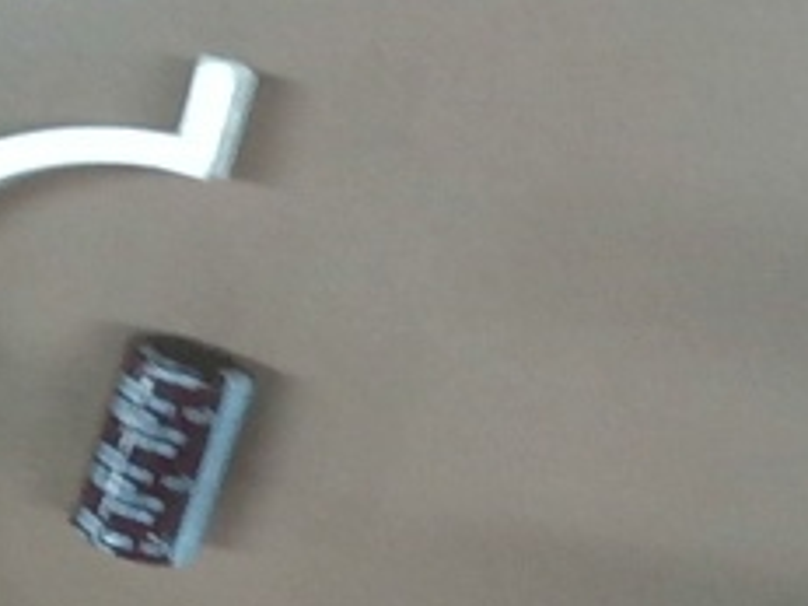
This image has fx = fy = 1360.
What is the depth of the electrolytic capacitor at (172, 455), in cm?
30.3
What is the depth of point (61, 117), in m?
0.316
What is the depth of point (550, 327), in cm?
31.7
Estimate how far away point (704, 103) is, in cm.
30.6
